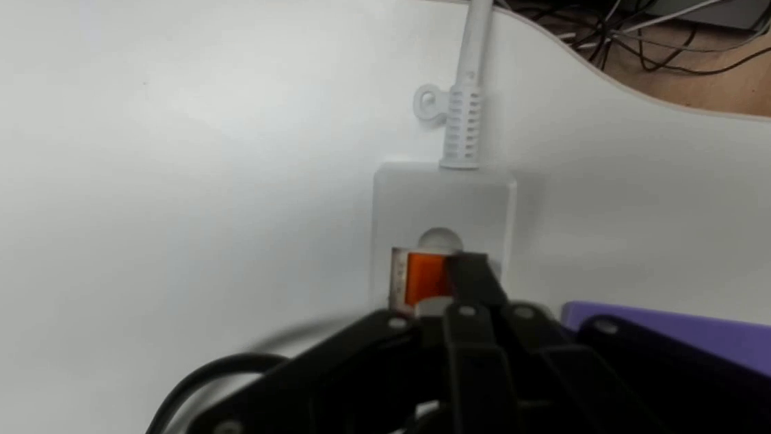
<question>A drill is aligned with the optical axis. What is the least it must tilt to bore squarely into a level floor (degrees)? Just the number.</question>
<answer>11</answer>
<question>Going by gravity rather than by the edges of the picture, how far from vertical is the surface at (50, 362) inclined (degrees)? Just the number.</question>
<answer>90</answer>
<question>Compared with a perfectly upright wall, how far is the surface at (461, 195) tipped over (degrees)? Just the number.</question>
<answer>87</answer>
